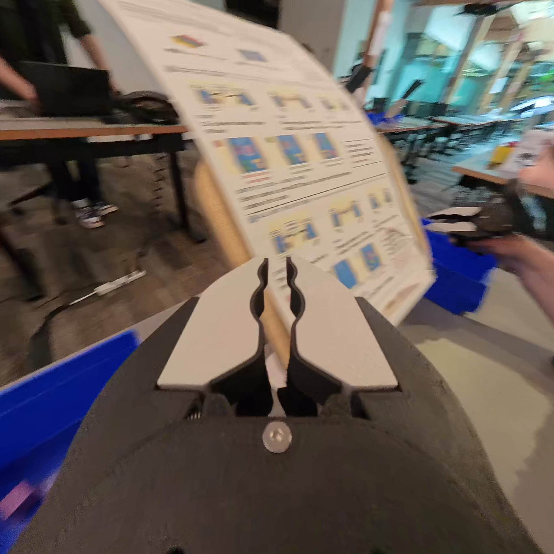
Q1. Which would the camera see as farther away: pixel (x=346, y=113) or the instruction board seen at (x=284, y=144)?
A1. Pixel (x=346, y=113)

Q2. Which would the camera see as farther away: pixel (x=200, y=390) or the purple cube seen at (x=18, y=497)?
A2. The purple cube seen at (x=18, y=497)

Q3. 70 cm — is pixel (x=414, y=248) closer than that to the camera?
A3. Yes

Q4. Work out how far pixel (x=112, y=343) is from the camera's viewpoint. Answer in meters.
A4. Roughly 0.288 m

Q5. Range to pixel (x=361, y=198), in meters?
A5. Roughly 0.294 m

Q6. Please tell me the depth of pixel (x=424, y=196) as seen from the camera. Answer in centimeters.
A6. Roughly 333.9 cm

